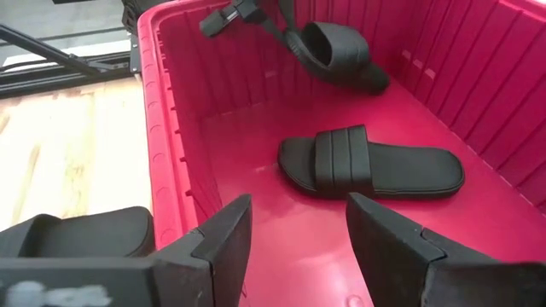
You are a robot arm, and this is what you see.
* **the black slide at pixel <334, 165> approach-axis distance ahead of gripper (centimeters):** 25
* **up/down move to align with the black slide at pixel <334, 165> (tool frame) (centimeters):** down: 9
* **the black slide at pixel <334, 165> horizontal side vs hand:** right
